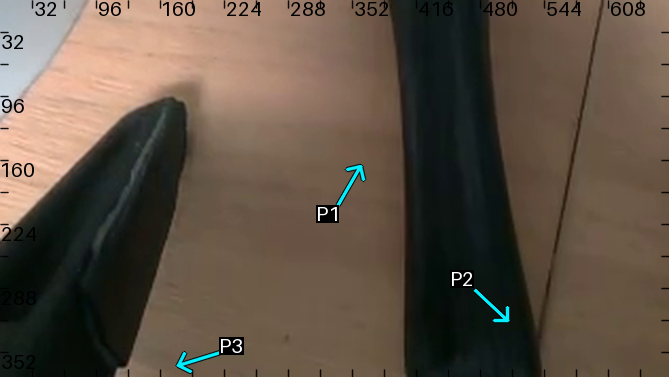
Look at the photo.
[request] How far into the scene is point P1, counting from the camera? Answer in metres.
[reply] 0.135 meters
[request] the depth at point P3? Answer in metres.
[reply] 0.128 meters
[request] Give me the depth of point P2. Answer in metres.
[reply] 0.120 meters
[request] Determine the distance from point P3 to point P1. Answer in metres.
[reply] 0.048 meters
